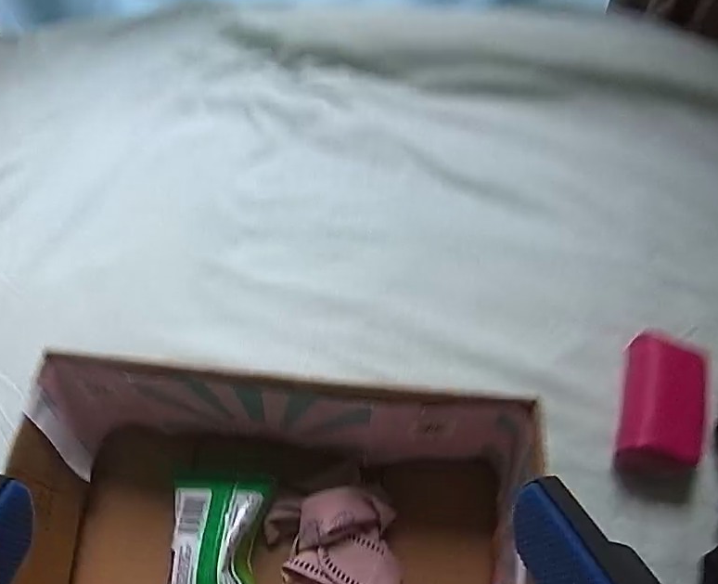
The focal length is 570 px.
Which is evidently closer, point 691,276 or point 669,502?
point 669,502

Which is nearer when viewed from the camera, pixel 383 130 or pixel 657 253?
pixel 657 253

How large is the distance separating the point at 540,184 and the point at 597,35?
0.781ft

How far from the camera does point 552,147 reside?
534mm

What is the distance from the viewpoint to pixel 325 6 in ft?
2.063

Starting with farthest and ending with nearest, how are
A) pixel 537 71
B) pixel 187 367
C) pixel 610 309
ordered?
1. pixel 537 71
2. pixel 610 309
3. pixel 187 367

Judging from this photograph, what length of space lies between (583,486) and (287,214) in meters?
0.330

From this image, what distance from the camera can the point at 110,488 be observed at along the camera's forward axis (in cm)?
36.5

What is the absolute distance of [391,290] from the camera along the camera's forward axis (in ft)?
1.490

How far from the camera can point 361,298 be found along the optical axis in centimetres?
45.2

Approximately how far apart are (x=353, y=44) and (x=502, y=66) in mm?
165

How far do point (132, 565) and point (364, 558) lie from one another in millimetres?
160

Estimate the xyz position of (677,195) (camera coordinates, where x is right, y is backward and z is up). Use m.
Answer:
(0.321, -0.499, 0.097)

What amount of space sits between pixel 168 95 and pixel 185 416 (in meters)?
0.408

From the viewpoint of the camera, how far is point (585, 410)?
1.291 ft

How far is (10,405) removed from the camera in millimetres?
403

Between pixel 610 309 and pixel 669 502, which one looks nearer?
pixel 669 502

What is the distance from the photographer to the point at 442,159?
527 millimetres

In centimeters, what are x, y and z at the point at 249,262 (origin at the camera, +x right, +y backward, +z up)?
(-9.2, -47.4, 2.5)

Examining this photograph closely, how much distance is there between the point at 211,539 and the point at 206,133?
16.15 inches

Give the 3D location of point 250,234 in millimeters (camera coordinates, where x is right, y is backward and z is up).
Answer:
(-94, -489, 51)

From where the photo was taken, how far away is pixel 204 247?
1.588 ft

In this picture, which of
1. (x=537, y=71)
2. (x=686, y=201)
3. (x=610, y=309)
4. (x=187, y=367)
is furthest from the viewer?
(x=537, y=71)
